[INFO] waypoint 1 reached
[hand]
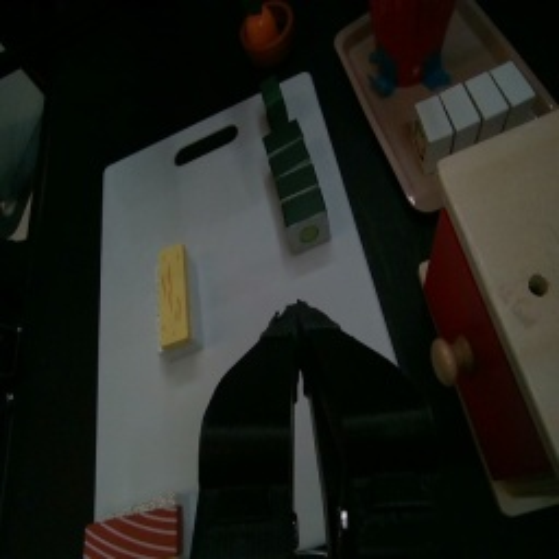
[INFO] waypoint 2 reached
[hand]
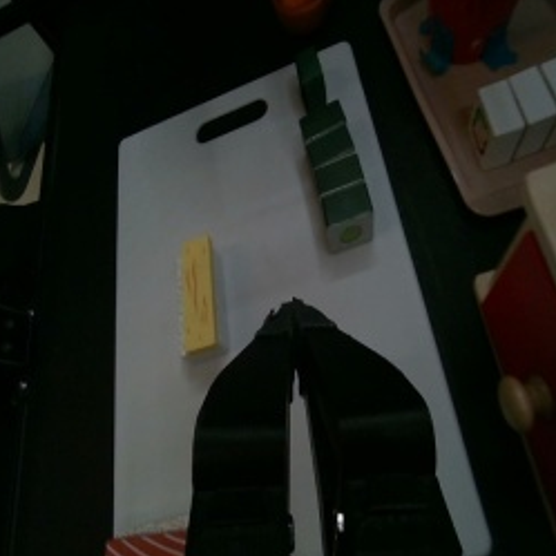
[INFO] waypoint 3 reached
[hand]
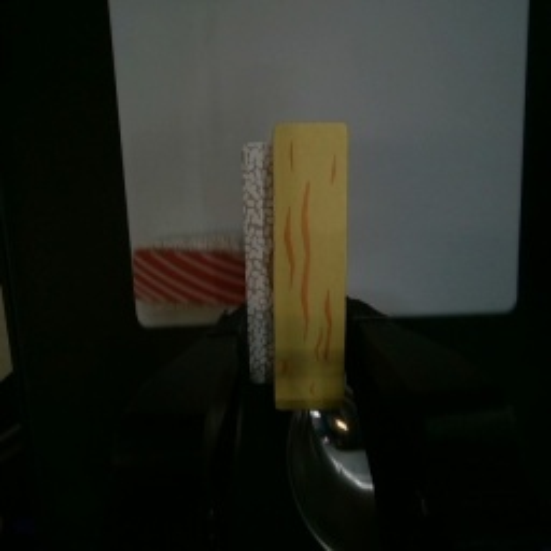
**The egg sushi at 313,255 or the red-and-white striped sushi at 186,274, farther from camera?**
the red-and-white striped sushi

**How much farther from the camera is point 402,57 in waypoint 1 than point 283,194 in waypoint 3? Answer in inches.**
9.0 inches

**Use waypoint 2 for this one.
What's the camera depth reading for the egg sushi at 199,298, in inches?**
11.7 inches

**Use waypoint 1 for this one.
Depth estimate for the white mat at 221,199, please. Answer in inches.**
14.8 inches

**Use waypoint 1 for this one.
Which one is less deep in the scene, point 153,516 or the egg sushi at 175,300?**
point 153,516

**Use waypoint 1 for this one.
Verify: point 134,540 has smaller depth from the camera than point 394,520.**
no

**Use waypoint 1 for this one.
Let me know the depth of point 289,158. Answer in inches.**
12.7 inches

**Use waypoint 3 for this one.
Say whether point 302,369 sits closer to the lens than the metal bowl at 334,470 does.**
yes

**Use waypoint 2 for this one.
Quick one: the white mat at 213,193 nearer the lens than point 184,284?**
no

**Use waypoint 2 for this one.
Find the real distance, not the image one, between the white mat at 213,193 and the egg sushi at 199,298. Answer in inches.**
4.1 inches

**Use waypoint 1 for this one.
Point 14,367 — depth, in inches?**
14.1 inches

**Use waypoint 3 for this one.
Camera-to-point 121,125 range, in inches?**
9.5 inches

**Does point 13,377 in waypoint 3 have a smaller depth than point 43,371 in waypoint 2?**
yes

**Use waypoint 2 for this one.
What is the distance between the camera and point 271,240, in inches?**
12.9 inches

